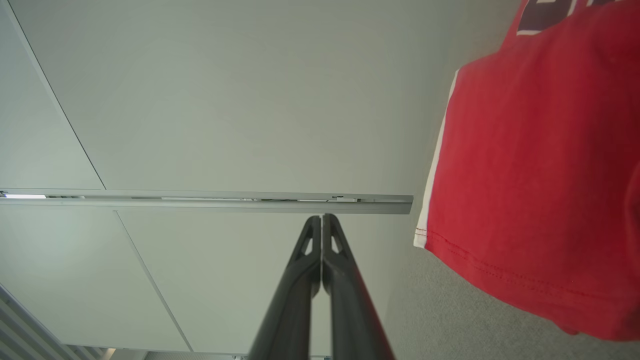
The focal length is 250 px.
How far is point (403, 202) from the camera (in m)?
0.804
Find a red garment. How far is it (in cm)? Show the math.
Location: (532, 224)
Endpoints: (531, 35), (531, 312)
Apparent size = 312 - 35 = 277 px
True size ≈ 14.7 cm
Distance = focal length × true size / apparent size = 250 × 14.7 / 277 = 13.3 cm
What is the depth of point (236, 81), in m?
0.616
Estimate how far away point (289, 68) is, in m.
0.597
